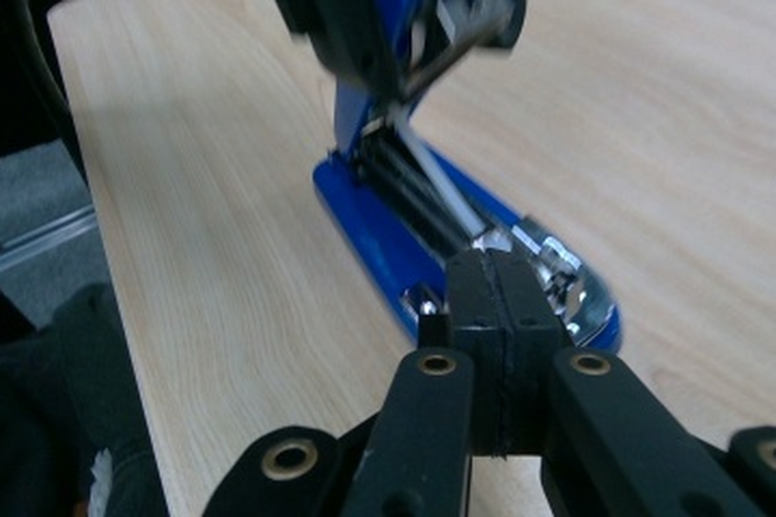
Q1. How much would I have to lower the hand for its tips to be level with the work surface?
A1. 4.1 cm

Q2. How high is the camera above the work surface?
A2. 13.4 cm

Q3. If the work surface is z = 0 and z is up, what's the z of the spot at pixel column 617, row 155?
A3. 0.0 cm

